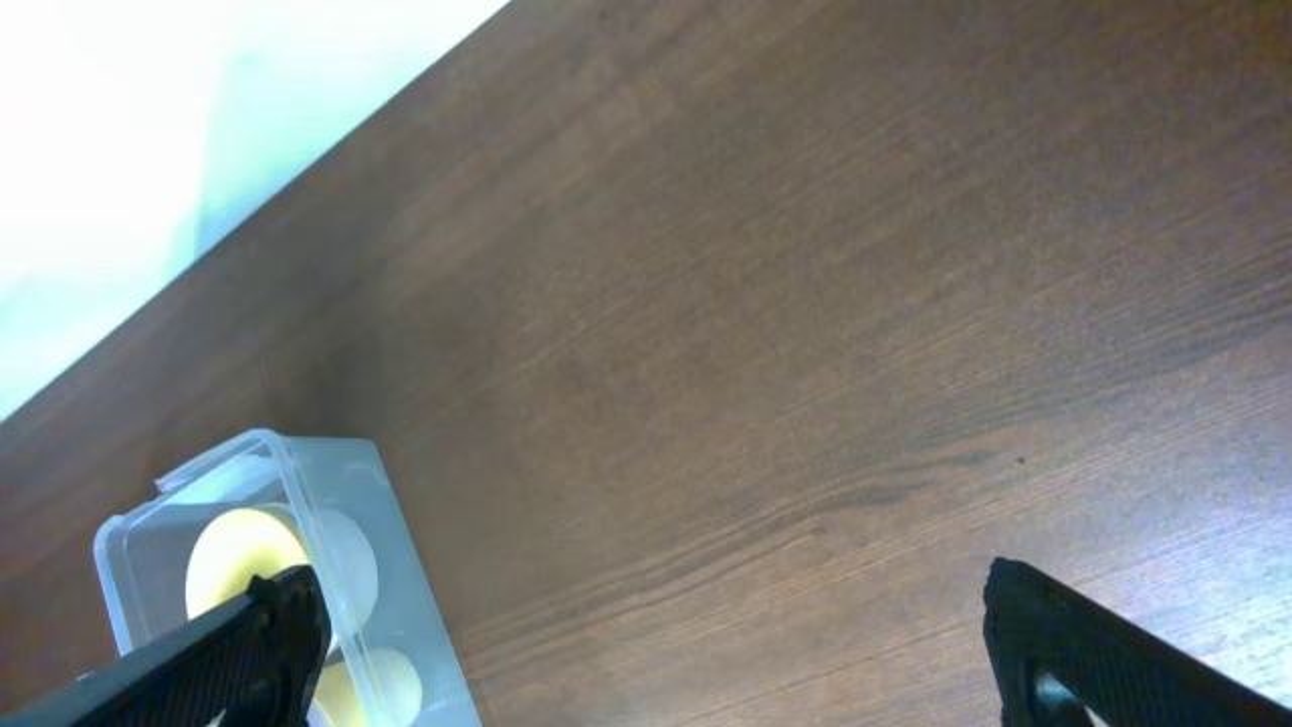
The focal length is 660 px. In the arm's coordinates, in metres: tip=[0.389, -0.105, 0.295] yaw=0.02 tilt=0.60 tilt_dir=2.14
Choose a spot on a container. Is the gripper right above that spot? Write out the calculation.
Container: at (315, 477)
Where the gripper would land: (818, 460)
Offset right in the picture: about -0.304 m
Offset up in the picture: about -0.015 m
Picture right, in the arm's axes = (cos(yaw), sin(yaw)) = (cos(0.02), sin(0.02)) = (1.000, 0.020)
Picture up, in the arm's axes = (-sin(yaw), cos(yaw)) = (-0.020, 1.000)
Move = offset right * picture right + offset up * picture up = -0.304 * (1.000, 0.020) + (-0.015) * (-0.020, 1.000) = (-0.304, -0.021) m
New position = tip + move = (0.389, -0.105) + (-0.304, -0.021) = (0.085, -0.126) m
Distance to move = sqrt((-0.304)^2 + (-0.021)^2) = 0.305 m
Lined up (within 0.02 m)? 0.305 >= 0.02, so no
